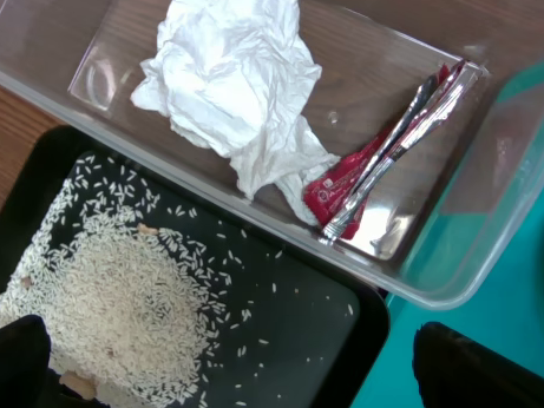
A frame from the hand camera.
Give me the direct distance from the spot at x=295, y=340 to the black tray located at x=328, y=342. In inches, please. Answer: 0.9in
Give me the direct distance from the spot at x=157, y=357 to the spot at x=535, y=112. In inches, please. Answer: 11.2in
Give me the direct distance from the red wrapper located at x=387, y=155 to the rice grains located at x=126, y=302. In inches, please. Answer: 8.5in
Give me the direct distance from the spot at x=535, y=315 to the spot at x=323, y=359. In inches, please. Answer: 5.7in
Give me the direct distance from the spot at x=83, y=235 to the spot at x=176, y=369. In inches, please. Answer: 5.0in
I'd like the distance from the camera to the black tray located at x=328, y=342. In inches, please. Answer: 11.1in
i need the depth for the red wrapper located at x=387, y=155
In inches, please. Answer: 9.6in
